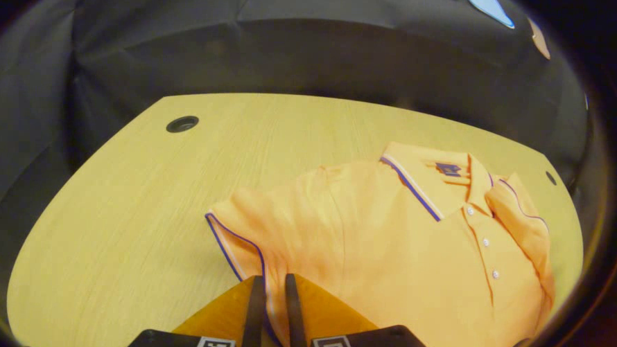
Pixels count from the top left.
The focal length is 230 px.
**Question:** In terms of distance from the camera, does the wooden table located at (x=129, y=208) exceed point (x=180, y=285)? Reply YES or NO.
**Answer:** YES

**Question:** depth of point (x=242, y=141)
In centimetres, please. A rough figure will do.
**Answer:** 29 centimetres

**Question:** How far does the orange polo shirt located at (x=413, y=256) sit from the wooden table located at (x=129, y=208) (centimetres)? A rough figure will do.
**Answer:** 29 centimetres

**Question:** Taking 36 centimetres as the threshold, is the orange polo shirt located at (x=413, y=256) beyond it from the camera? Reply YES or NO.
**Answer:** NO

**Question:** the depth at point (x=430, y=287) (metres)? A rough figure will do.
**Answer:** 0.14 metres

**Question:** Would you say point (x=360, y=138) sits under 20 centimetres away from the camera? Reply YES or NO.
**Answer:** NO

